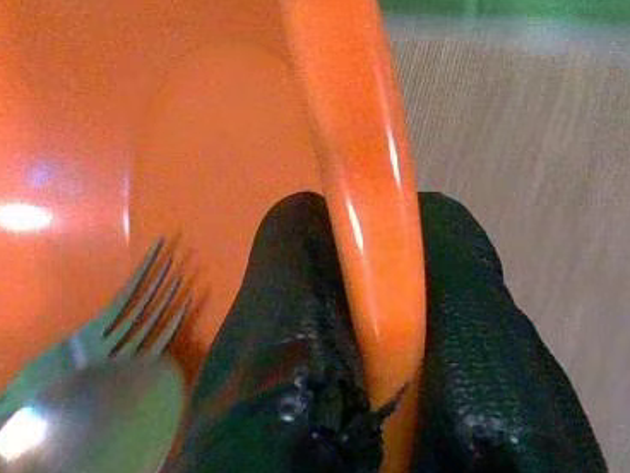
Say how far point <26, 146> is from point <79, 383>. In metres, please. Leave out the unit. 0.076
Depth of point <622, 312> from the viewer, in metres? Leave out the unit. 0.191
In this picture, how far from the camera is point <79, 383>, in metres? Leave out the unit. 0.182
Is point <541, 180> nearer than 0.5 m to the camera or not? yes
